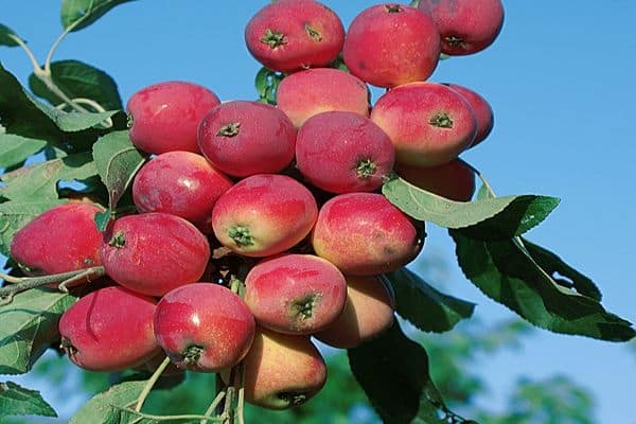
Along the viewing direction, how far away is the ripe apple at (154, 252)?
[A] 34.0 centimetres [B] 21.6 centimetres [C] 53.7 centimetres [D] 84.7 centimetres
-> [C] 53.7 centimetres
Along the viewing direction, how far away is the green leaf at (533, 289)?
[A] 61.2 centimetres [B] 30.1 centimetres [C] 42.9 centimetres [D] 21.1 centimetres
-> [A] 61.2 centimetres
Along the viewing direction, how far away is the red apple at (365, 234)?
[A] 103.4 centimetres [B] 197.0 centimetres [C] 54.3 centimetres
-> [C] 54.3 centimetres
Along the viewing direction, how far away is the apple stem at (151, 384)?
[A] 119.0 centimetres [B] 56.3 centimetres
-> [B] 56.3 centimetres
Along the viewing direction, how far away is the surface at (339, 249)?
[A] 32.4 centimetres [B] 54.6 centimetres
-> [B] 54.6 centimetres
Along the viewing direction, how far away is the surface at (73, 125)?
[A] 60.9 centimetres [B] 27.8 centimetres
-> [A] 60.9 centimetres
